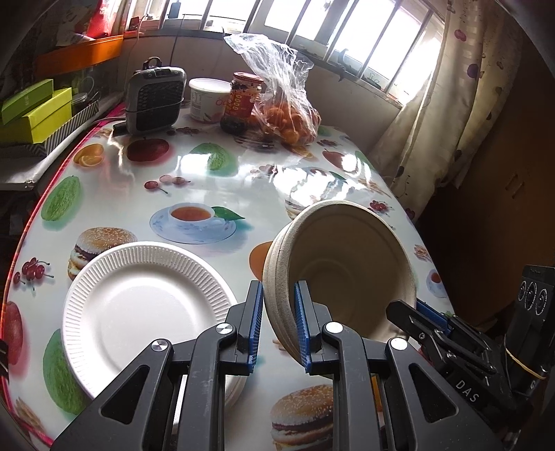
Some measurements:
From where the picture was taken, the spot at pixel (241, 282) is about 22.7cm away.
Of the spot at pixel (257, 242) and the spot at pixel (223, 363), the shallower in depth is the spot at pixel (223, 363).
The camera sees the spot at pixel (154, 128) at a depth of 33.0cm.
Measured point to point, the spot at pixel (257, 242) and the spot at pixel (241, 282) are 6.0cm apart.
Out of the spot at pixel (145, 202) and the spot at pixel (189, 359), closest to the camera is the spot at pixel (189, 359).
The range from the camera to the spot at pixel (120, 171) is 25.7cm.
